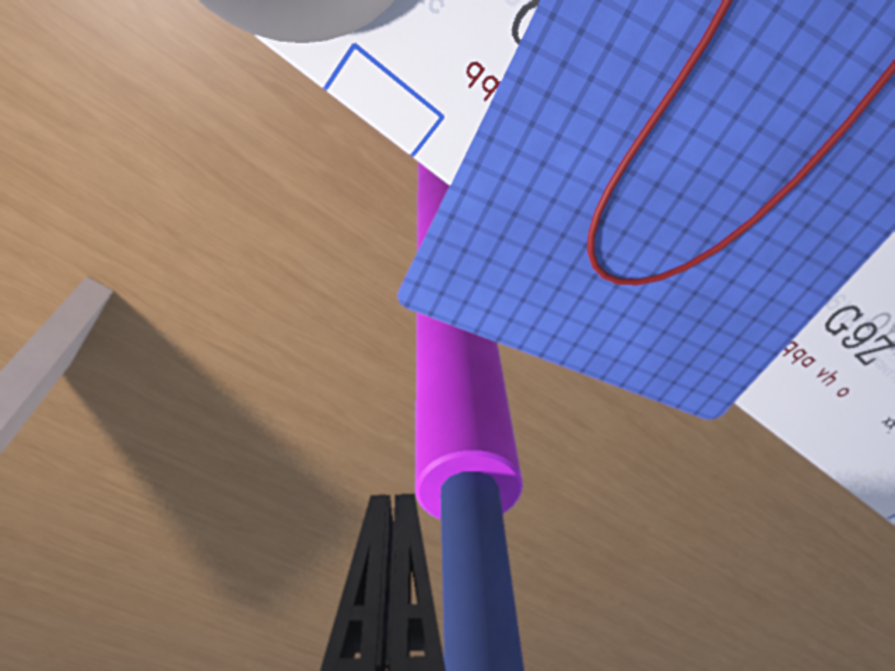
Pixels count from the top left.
Say whether the arm needs to shift left or right to align with point <765, 243>. Answer: Right
The gripper needs to line up with point <346, 48>; what side-to-side move does that take? Answer: Left: 3.6 cm
Give the straight-line distance between point <515, 195> and the tool tip. Answer: 29.4 cm
Looking down the gripper's axis, how far ahead of the tips is point <346, 48>? Answer: 28.4 cm
